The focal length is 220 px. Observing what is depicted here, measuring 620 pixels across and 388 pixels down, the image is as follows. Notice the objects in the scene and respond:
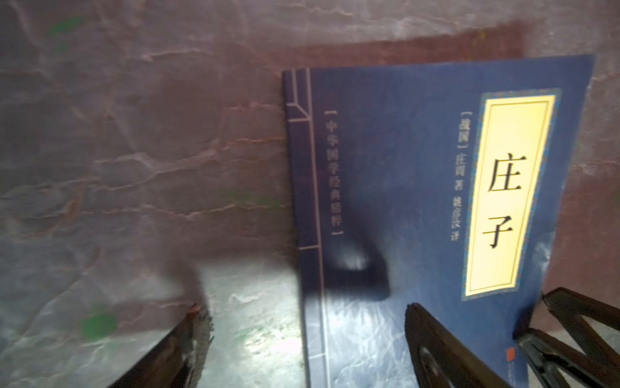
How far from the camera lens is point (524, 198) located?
11.6 centimetres

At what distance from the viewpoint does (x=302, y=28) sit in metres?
0.091

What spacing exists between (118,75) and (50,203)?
0.052 meters

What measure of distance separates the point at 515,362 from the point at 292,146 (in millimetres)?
194

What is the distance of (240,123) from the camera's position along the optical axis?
3.58 inches

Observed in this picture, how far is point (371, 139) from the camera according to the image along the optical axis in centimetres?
9.9

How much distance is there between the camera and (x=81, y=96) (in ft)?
0.259

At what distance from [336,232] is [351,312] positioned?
0.042 metres

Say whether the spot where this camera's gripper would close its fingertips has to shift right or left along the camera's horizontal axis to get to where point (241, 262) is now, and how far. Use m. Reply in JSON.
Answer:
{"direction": "left", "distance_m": 0.030}

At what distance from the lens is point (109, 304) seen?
0.294ft

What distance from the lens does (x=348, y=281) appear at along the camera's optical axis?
109 mm

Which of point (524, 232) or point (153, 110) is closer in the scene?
point (153, 110)

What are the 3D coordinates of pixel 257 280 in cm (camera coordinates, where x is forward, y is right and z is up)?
(10.1, -2.3, -3.8)

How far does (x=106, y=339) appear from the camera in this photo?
9.1 cm

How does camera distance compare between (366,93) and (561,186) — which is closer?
(366,93)

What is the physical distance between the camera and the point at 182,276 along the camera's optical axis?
0.308 ft

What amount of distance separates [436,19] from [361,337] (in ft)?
0.496

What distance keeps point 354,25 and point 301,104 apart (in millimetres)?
40

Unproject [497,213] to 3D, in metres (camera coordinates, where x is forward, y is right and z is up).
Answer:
(0.116, 0.102, -0.010)

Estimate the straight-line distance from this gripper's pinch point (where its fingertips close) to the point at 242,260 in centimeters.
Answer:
3.7

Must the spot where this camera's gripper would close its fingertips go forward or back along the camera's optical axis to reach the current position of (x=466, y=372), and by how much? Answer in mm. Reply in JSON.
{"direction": "back", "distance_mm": 35}

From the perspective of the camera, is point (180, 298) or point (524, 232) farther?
point (524, 232)

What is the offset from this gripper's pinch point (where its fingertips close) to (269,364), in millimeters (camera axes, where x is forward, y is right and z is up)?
(12, -19, -29)

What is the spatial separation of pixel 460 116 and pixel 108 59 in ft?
0.481

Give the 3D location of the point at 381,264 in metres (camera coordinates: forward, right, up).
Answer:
(0.111, 0.037, -0.034)
